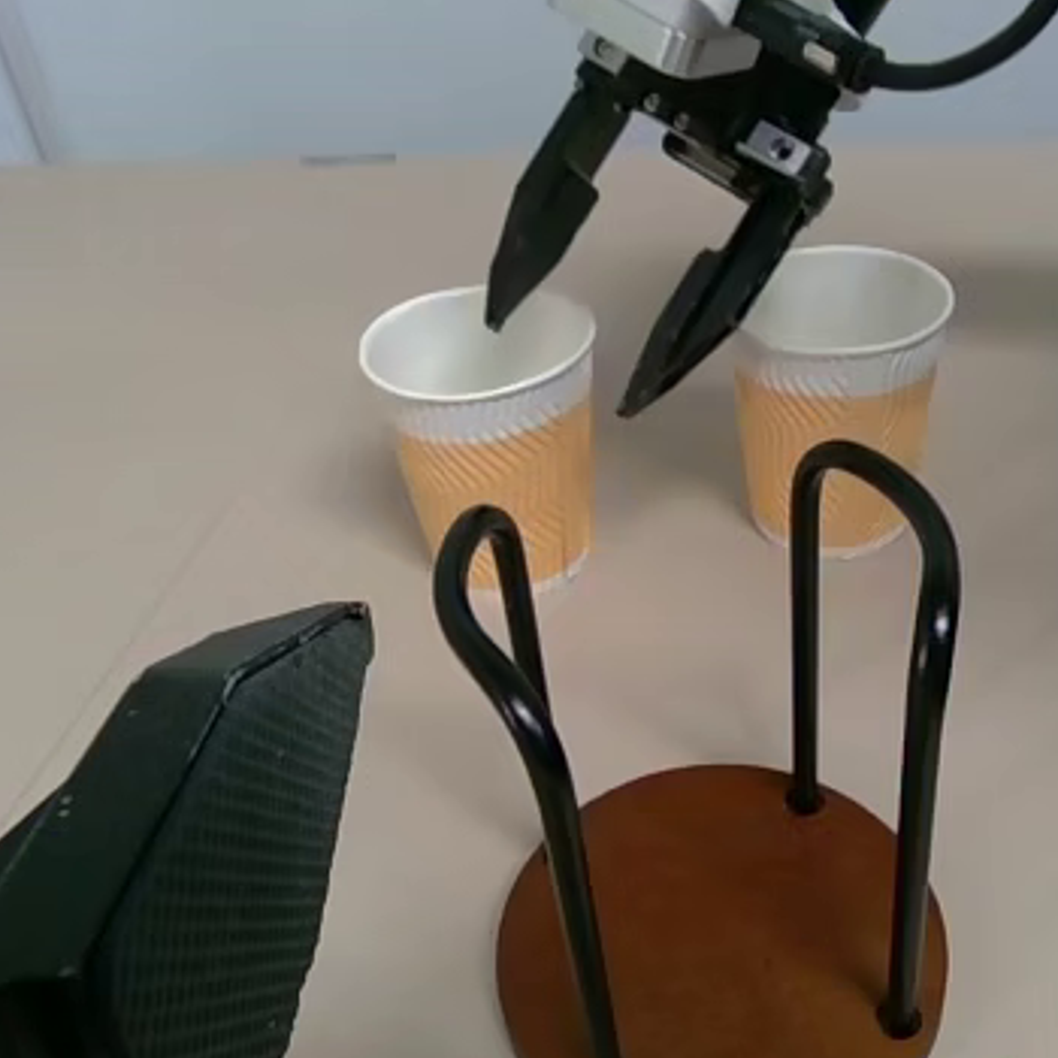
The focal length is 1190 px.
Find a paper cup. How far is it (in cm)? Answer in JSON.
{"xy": [488, 403], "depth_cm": 33.8}
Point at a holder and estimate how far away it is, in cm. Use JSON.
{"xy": [769, 938], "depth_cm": 27.3}
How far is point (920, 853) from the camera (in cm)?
21.5
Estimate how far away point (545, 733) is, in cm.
18.2
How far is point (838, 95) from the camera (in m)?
0.308
